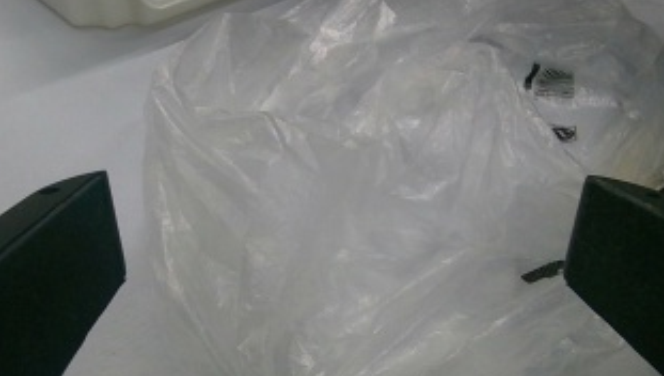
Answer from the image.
farthest of the point at column 82, row 293 and the point at column 492, row 295:
point at column 492, row 295
the point at column 319, row 97 camera depth (centimeters):
24.7
depth of the point at column 310, row 349 (centimeters):
15.4
nearer the camera, the point at column 159, row 210 or the point at column 30, row 86:
point at column 159, row 210
spatial distance the point at column 319, row 97 to the point at column 485, row 77 (centimeters):
9.5
measured depth of the point at column 485, row 77 (centimeters):
26.5
distance between the point at column 30, row 86 and the point at column 82, row 293 (centimeters):
21.6
